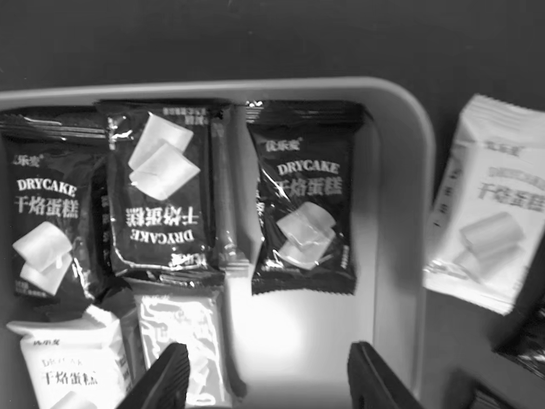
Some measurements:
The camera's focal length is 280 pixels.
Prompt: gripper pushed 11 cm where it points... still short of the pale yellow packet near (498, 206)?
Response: No.

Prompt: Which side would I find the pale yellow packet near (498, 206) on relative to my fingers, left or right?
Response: right

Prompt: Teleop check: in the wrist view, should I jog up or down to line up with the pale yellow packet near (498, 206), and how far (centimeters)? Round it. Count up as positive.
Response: +3

